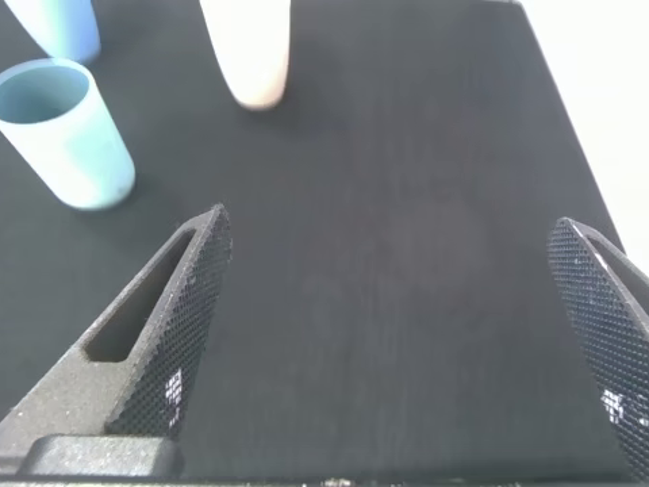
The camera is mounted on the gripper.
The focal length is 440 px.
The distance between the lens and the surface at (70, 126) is 314 mm.
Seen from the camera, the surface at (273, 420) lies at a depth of 293 mm.
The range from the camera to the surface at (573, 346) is 317 mm.
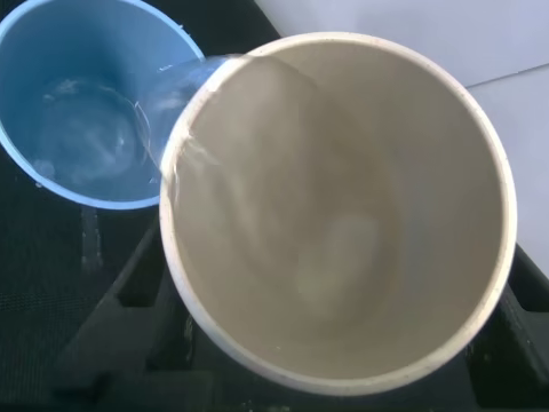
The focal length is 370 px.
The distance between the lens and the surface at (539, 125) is 259 mm.
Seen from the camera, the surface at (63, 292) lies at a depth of 215 mm.
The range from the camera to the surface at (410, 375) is 65 mm.
